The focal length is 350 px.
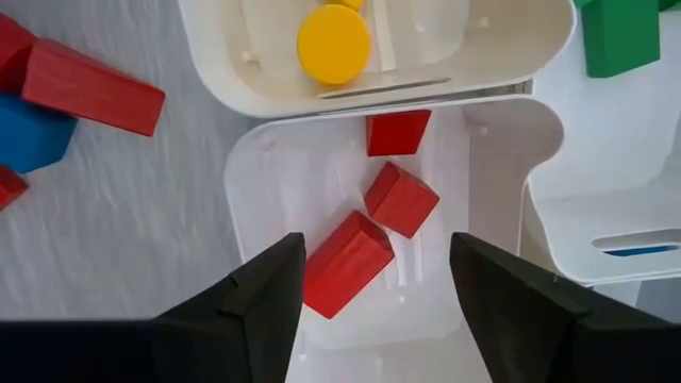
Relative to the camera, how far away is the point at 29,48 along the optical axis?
175mm

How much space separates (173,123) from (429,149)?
0.16 m

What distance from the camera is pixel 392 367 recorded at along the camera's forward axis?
0.813ft

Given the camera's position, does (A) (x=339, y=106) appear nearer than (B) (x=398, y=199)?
Yes

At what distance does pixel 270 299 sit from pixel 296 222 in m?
0.15

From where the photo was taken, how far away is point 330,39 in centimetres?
13.5

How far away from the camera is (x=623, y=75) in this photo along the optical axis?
0.683 ft

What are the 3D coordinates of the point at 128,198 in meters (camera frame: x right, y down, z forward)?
(-0.135, 0.005, 0.219)

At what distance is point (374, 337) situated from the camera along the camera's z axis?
0.26 meters

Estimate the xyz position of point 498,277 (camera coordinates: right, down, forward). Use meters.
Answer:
(0.035, 0.019, 0.077)

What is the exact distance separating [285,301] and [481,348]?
50mm

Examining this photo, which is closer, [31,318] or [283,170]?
[283,170]

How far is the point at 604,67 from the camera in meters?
0.19

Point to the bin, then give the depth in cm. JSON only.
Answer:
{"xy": [442, 303], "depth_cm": 25.6}

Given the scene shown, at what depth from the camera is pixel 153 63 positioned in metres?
0.20

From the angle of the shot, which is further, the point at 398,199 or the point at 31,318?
the point at 31,318

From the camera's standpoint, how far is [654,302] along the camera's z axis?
0.826 ft

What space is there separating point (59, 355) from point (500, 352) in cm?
7.9
